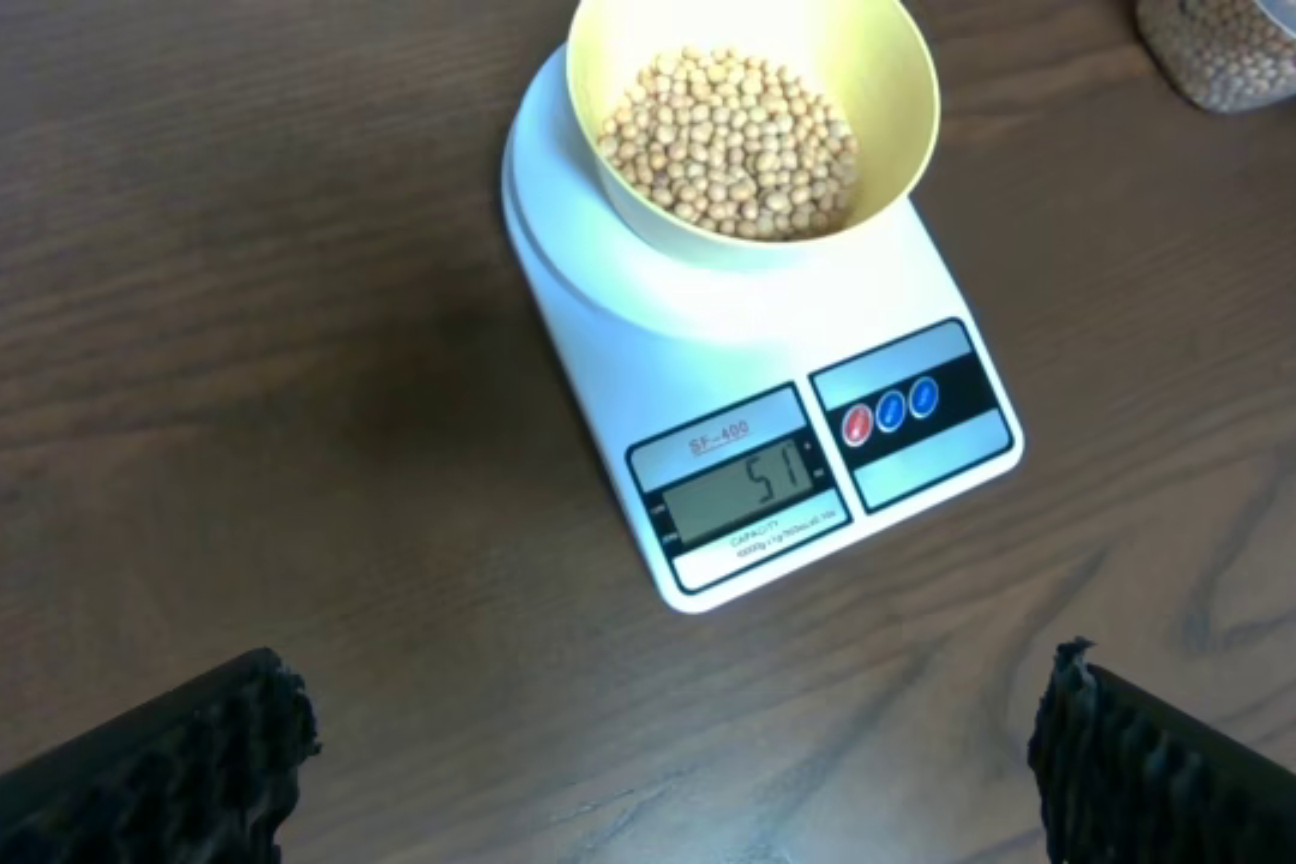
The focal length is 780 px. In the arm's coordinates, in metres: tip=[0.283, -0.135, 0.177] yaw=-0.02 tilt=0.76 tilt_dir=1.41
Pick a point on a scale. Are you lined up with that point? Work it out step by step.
Scale: pixel (793, 394)
Spot straight below the gripper: (607, 684)
Offset right in the picture: about 0.062 m
Offset up in the picture: about 0.100 m
Picture right, in the arm's axes = (cos(yaw), sin(yaw)) = (cos(-0.02), sin(-0.02)) = (1.000, -0.020)
Picture up, in the arm's axes = (-sin(yaw), cos(yaw)) = (0.020, 1.000)
Move = offset right * picture right + offset up * picture up = 0.062 * (1.000, -0.020) + 0.100 * (0.020, 1.000) = (0.064, 0.099) m
New position = tip + move = (0.283, -0.135) + (0.064, 0.099) = (0.347, -0.036) m
Length of the move = sqrt(0.064^2 + 0.099^2) = 0.118 m
Lined up (within 0.02 m)? 0.118 >= 0.02, so no
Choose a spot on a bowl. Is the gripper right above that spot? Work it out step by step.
Bowl: pixel (850, 44)
Spot straight below the gripper: (607, 684)
Offset right in the picture: about 0.075 m
Offset up in the picture: about 0.217 m
Picture right, in the arm's axes = (cos(yaw), sin(yaw)) = (cos(-0.02), sin(-0.02)) = (1.000, -0.020)
Picture up, in the arm's axes = (-sin(yaw), cos(yaw)) = (0.020, 1.000)
Move = offset right * picture right + offset up * picture up = 0.075 * (1.000, -0.020) + 0.217 * (0.020, 1.000) = (0.079, 0.215) m
New position = tip + move = (0.283, -0.135) + (0.079, 0.215) = (0.362, 0.080) m
Length of the move = sqrt(0.079^2 + 0.215^2) = 0.229 m
Lined up (within 0.02 m)? 0.229 >= 0.02, so no
